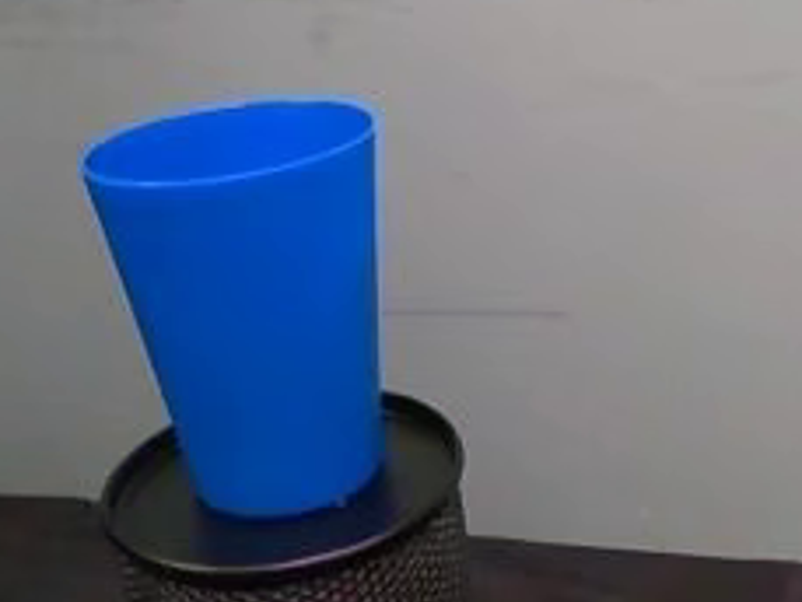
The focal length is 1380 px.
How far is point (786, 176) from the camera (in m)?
0.698
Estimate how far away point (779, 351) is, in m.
0.740
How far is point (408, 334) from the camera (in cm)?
79.5
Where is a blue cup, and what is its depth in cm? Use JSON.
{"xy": [232, 208], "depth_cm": 26.8}
